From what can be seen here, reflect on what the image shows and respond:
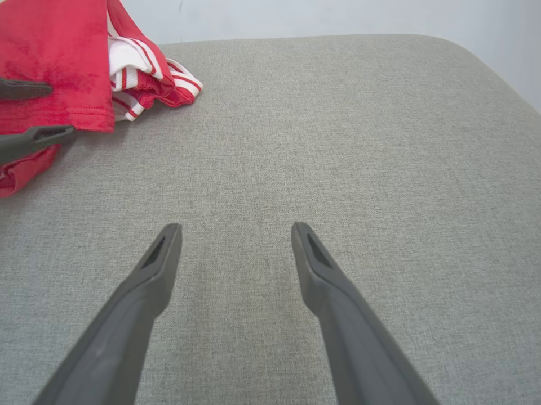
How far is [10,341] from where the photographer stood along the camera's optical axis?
14.2 centimetres

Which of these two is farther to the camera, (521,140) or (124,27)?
(521,140)

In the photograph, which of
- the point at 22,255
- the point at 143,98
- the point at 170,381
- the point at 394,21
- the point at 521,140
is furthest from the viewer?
the point at 394,21

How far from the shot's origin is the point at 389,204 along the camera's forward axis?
0.204m

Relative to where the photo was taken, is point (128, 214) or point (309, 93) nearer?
point (128, 214)

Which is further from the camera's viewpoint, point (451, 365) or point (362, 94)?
point (362, 94)

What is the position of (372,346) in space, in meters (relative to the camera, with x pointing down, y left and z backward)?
(0.032, -0.023, -0.064)

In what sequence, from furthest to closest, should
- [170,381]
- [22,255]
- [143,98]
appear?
1. [143,98]
2. [22,255]
3. [170,381]

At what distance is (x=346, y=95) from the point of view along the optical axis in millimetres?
277

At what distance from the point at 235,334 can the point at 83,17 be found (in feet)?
0.823

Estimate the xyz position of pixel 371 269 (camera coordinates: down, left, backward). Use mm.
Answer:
(42, -63, -179)

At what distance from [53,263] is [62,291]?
0.82 inches

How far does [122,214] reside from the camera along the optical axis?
7.23 inches

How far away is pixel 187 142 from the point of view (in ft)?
0.733

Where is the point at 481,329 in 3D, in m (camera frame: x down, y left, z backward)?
(0.074, -0.122, -0.167)

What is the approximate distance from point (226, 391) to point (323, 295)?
10.4 centimetres

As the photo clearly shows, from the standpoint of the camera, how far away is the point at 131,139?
22.1 centimetres

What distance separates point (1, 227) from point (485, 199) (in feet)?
1.145

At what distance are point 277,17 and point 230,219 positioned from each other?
0.461 m

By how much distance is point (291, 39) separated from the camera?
0.369 m

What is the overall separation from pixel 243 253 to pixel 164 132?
129 millimetres

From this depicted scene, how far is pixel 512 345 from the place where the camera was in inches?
6.45

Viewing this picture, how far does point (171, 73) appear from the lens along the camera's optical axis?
237 mm
